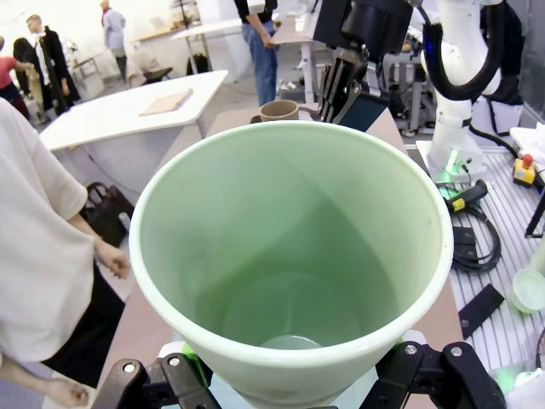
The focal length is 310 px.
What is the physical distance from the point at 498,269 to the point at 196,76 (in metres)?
1.61

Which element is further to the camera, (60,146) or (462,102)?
(60,146)

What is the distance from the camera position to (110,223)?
6.051 ft

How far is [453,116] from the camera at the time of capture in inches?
30.46

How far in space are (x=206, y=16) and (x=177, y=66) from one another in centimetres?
86.0

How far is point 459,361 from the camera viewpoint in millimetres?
80

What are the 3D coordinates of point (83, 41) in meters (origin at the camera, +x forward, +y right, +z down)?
(4.207, -3.367, -2.979)

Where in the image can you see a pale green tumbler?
(289, 247)

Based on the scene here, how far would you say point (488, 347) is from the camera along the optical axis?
1.611 feet

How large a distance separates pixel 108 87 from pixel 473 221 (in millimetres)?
6203

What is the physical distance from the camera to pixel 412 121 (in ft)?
7.96

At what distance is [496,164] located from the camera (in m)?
0.91

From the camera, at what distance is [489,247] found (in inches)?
26.38

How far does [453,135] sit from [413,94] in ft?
5.43

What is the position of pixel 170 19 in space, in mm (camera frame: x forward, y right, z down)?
(4308, -1696, -3162)

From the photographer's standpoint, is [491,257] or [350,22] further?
[491,257]

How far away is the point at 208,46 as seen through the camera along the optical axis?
11.792ft

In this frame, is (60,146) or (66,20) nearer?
(60,146)
